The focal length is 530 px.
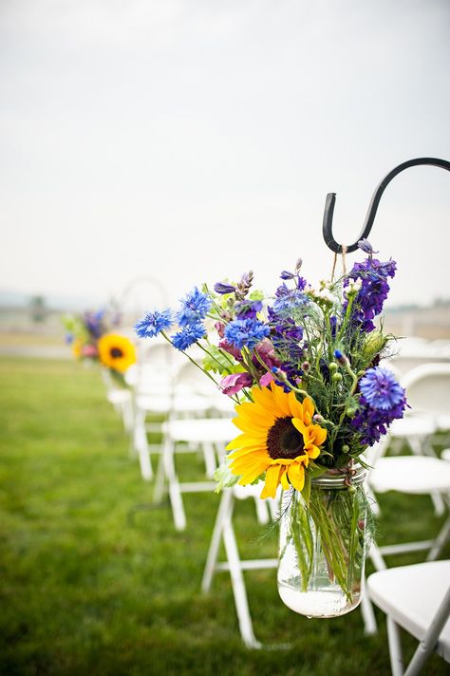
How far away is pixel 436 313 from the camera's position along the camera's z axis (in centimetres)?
468

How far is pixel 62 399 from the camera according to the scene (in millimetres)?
7125

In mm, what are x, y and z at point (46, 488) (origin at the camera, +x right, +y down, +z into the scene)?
(-1205, 1018, 3592)

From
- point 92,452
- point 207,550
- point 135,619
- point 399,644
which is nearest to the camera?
point 399,644

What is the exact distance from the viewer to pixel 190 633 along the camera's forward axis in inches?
79.7

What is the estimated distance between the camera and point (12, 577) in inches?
94.0

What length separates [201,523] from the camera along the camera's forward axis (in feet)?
9.96

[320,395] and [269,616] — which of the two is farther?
[269,616]

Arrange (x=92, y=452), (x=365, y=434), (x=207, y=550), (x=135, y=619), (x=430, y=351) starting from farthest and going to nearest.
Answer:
(x=92, y=452), (x=430, y=351), (x=207, y=550), (x=135, y=619), (x=365, y=434)

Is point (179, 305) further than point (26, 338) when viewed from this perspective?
No

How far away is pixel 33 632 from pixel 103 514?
1.16m

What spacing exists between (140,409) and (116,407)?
249cm

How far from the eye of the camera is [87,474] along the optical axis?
3.91m

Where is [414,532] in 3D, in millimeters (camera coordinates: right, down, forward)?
(1040, 1067, 2916)

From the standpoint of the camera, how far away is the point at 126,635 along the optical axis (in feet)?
6.52

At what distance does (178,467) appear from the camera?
4160 millimetres

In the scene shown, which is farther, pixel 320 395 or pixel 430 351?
pixel 430 351

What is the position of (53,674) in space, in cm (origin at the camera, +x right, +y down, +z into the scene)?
(-57, 112, 176)

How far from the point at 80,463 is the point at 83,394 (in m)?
3.65

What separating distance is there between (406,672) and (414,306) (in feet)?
2.57

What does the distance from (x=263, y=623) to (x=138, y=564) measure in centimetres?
73

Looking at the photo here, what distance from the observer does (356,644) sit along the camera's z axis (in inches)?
76.8

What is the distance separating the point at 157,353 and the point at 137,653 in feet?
7.11
